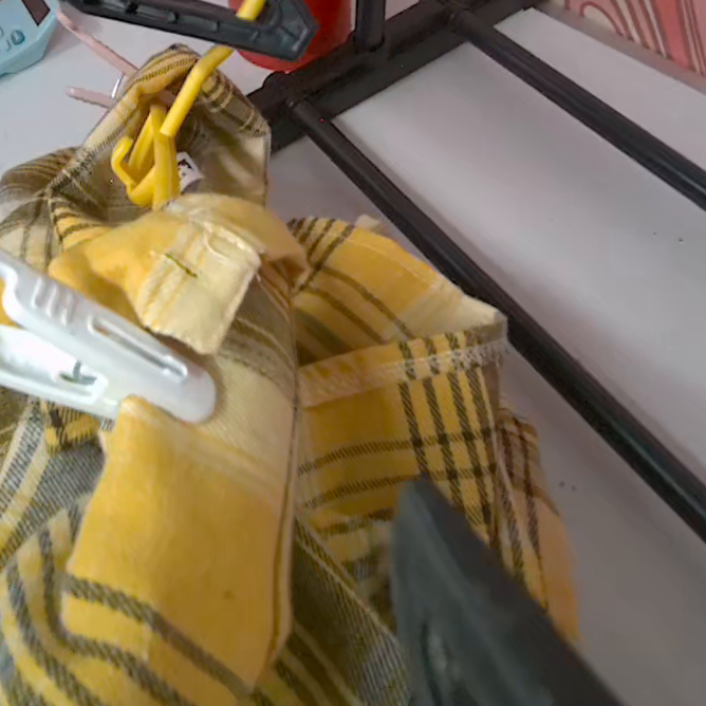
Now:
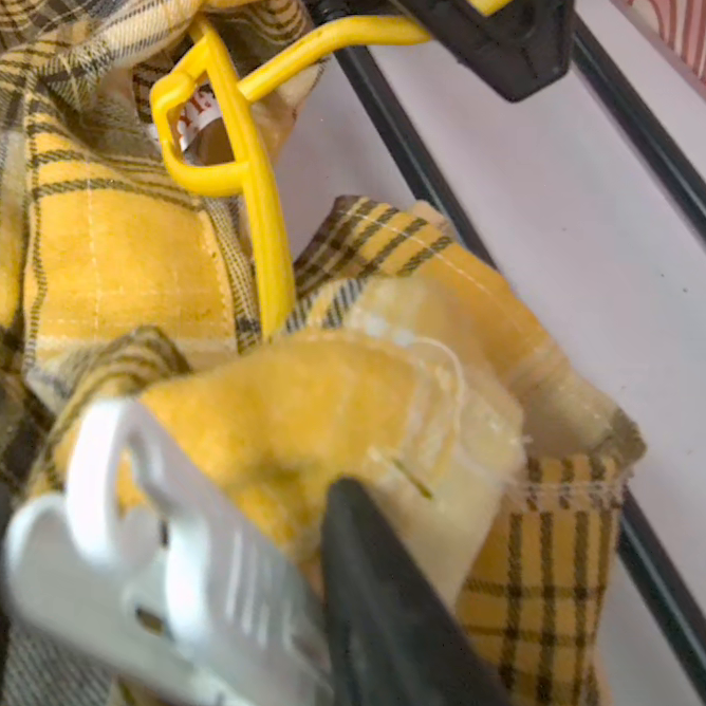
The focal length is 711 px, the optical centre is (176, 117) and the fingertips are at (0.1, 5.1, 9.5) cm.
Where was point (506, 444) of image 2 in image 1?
[243, 250]
